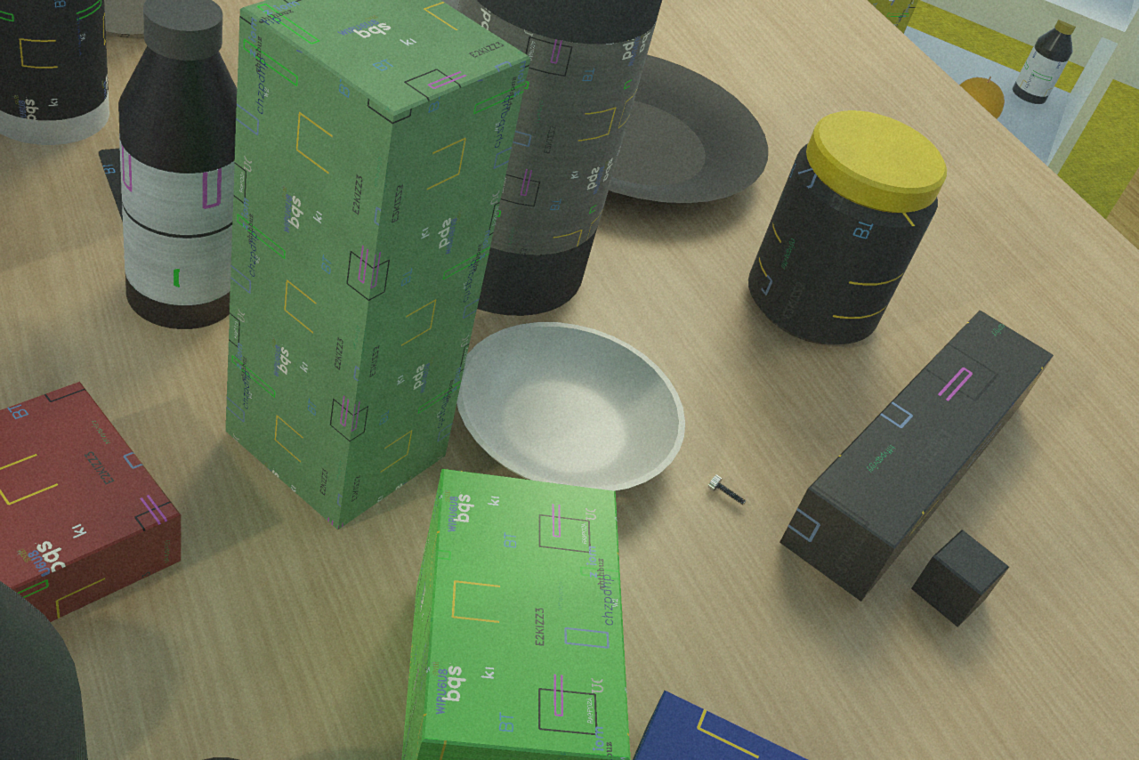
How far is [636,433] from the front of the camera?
0.584m

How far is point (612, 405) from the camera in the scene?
1.953 feet

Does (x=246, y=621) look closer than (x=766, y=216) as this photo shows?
Yes

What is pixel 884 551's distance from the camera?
52.5cm

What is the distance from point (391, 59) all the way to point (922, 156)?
0.322m

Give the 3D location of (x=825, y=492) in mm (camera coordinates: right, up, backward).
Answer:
(109, -48, -534)

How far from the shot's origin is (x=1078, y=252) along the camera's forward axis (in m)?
0.789

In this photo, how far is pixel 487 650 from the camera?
402mm

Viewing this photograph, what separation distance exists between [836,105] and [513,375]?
1.264ft

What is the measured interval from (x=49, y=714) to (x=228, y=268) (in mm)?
363

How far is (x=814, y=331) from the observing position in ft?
2.150

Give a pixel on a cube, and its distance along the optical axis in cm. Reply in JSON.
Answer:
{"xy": [959, 578], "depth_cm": 53.6}

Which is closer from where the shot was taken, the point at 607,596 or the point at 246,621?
the point at 607,596

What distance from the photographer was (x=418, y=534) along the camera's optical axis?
522 millimetres

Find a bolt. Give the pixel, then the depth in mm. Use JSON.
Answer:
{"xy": [726, 490], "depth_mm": 571}

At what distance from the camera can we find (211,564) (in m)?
0.490

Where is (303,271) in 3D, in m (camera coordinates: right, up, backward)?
(-0.094, 0.038, -0.446)

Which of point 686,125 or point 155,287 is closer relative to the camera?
point 155,287

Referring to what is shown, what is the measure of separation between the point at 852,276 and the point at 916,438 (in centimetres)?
9.8
